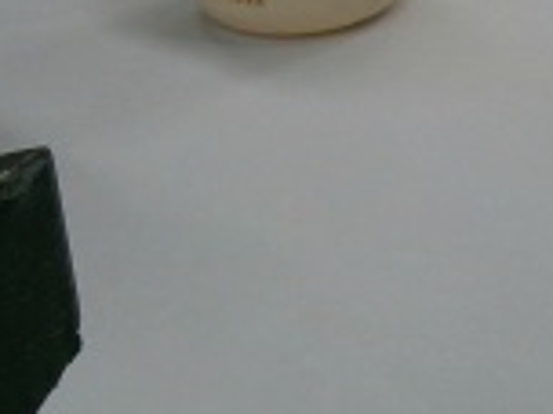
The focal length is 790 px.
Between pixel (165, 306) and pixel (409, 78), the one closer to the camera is pixel (165, 306).
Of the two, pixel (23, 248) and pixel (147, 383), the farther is pixel (147, 383).
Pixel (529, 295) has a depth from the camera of 20.2 cm.
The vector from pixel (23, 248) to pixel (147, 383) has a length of 12.1 cm.
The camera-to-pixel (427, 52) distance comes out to 32.7 cm.
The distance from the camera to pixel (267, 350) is 20.0 cm.
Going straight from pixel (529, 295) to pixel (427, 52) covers 15.4 cm.
